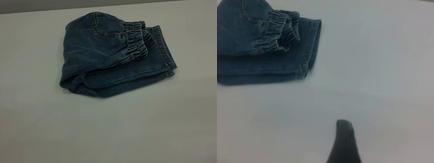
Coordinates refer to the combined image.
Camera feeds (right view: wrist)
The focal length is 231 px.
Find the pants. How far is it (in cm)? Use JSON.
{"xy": [238, 40], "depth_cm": 53.2}
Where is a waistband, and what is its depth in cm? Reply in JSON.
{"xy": [275, 31], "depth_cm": 52.5}
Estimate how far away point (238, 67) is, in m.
0.53
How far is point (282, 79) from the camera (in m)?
0.53
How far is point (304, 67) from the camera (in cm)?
53.0
